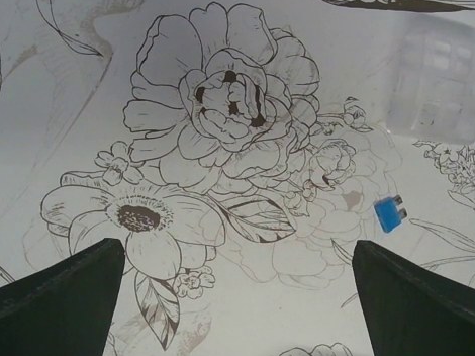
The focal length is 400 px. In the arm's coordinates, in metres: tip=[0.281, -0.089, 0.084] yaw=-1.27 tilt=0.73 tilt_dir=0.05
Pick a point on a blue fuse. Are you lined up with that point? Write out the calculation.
Blue fuse: at (386, 208)
Where the gripper would land if lowered straight down: (200, 207)
Offset right in the image ≈ 0.117 m
Offset up in the image ≈ -0.006 m
Image right, in the arm's axes = (cos(yaw), sin(yaw)) = (cos(-1.27), sin(-1.27)) = (0.296, -0.955)
Image up, in the arm's axes = (-sin(yaw), cos(yaw)) = (0.955, 0.296)
Move = offset right * image right + offset up * image up = 0.117 * (0.296, -0.955) + (-0.006) * (0.955, 0.296) = (0.029, -0.114) m
Goal = tip + move = (0.281, -0.089) + (0.029, -0.114) = (0.310, -0.203) m
Length of the move = sqrt(0.029^2 + (-0.114)^2) = 0.118 m
Lined up (within 0.02 m)? 0.118 >= 0.02, so no
